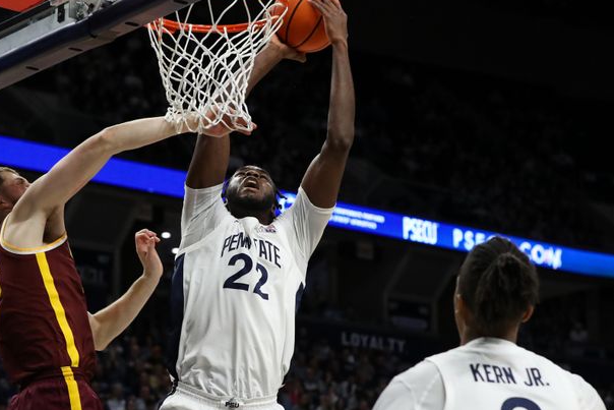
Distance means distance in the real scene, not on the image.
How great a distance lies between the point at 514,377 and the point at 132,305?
2053 mm

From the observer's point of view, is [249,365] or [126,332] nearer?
[249,365]

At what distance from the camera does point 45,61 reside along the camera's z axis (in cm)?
475

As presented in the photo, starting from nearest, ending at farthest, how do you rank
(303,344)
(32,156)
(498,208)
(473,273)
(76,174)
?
(473,273), (76,174), (32,156), (303,344), (498,208)

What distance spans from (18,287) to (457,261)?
19.1 m

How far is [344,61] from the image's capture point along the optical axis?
15.7 feet

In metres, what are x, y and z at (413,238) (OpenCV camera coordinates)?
(1.80, 0.57, 19.59)

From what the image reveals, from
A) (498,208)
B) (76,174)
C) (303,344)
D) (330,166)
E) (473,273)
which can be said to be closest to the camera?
(473,273)

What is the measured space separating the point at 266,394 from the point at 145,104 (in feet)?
48.0

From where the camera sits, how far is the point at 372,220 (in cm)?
1909

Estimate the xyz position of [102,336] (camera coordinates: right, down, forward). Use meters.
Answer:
(-0.81, 0.52, 4.53)

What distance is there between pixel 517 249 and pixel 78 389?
65.8 inches

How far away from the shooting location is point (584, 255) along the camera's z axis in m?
21.8

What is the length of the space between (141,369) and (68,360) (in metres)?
10.9

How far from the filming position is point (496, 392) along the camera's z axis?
9.23ft

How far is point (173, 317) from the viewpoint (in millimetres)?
4553

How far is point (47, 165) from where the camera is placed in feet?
51.8

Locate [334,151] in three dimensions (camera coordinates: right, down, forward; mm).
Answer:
(114, -220, 4722)

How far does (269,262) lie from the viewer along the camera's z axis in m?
4.60

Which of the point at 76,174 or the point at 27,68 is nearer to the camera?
the point at 76,174

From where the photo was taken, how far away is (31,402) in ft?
12.5

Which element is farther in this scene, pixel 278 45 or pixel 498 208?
pixel 498 208

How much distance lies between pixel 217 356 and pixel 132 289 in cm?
46
